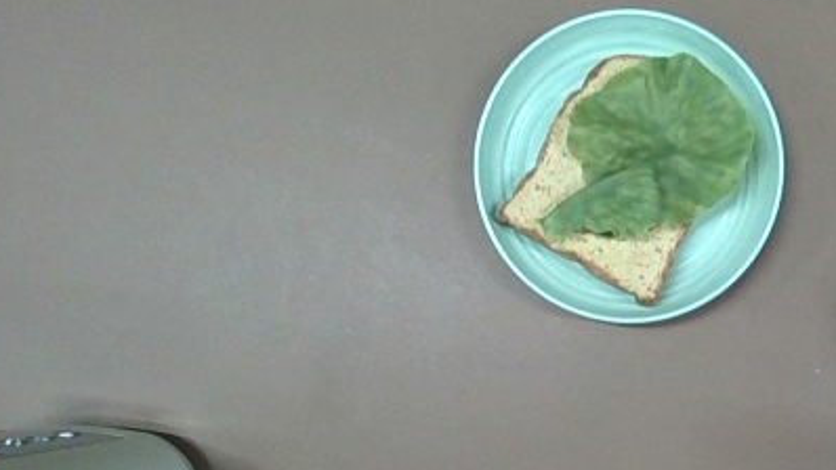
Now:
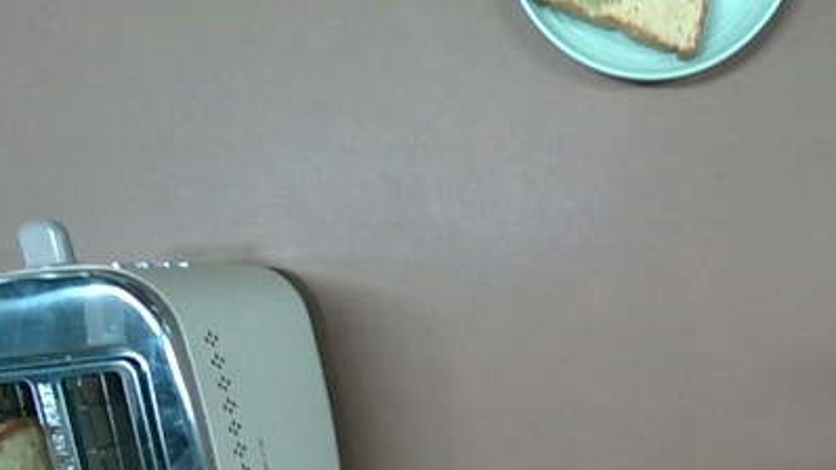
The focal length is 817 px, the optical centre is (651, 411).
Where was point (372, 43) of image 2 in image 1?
[325, 227]
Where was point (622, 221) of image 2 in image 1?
[554, 450]
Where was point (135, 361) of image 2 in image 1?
out of view
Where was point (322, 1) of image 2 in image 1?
[280, 177]
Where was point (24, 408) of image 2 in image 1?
out of view
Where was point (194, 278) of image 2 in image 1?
out of view
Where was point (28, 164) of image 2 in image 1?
out of view
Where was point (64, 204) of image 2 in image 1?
out of view
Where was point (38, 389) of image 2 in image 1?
out of view
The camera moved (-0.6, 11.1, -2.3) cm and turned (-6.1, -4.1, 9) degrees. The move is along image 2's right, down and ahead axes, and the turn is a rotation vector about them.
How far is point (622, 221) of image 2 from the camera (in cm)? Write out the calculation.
Match in image 1: (554, 450)
Lens distortion: small
Corrected for the turn = (554, 450) rotated by (6.1, 4.1, -9) degrees = (613, 373)
Disparity in y = 373 - 221 = 152 px
Pixels from centre = 373 - 411 = -38 px
Depth = (focal length * move down - pixels from centre * move ahead) / disparity = (817 * 11.1 - (-38) * (-2.3)) / 152 = (9068.7 - 87.4) / 152 = 8981.3 / 152 = 59.1 cm
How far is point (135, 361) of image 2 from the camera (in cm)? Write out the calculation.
Match in image 1: out of view, so can't triangulate
Depth: about 43.2 cm
